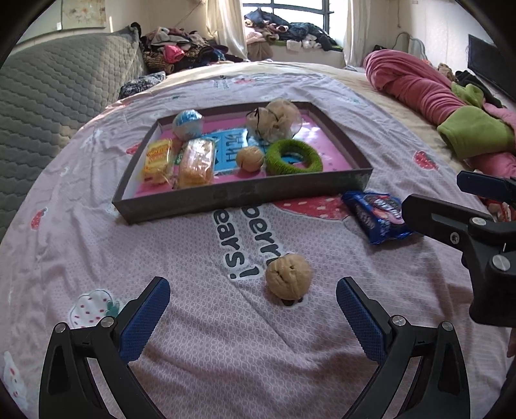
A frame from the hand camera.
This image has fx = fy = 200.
(1) closer to camera: the blue ball or the loose walnut? Answer in a sentence.
Solution: The loose walnut is closer.
(2) the loose walnut, width
[mm] Tell me briefly.
Solution: Something like 34 mm.
(3) Where along the depth axis is the shallow dark tray, counting from the camera in mm? Answer in a sentence.
Solution: It's 199 mm away.
(4) Measure the straight-line distance from the shallow dark tray located at (x=245, y=193) to the loose walnut located at (x=289, y=275). [mm] Tell me briefly.
Solution: Close to 100 mm.
